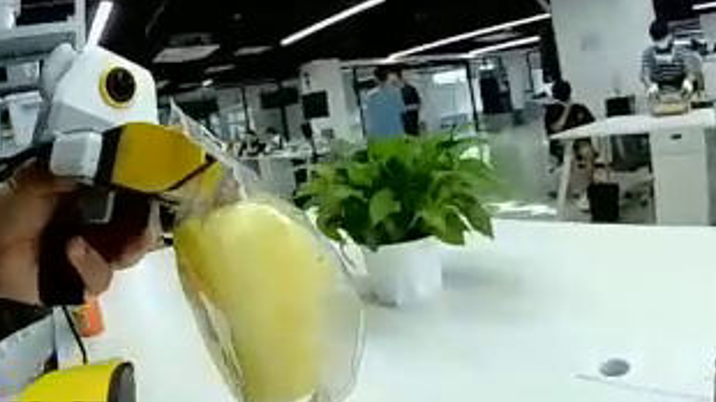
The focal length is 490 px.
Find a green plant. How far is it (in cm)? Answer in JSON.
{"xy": [400, 190], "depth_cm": 83.5}
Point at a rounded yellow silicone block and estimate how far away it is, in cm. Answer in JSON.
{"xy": [255, 259], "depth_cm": 14.7}
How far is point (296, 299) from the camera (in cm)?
14.7
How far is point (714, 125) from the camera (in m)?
2.726
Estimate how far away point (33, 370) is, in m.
0.909
